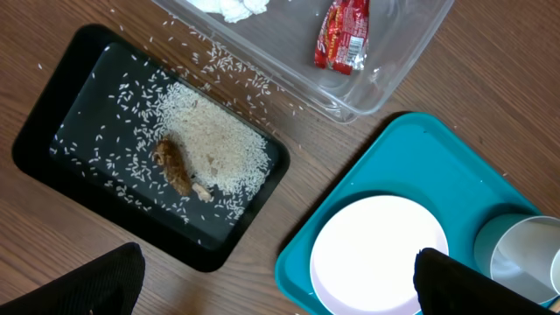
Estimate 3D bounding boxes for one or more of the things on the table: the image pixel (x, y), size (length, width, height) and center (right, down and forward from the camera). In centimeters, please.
black tray: [73, 141]; [28.5, 19.9, 2.2]; [-15.1, 0.1, 34.9] cm

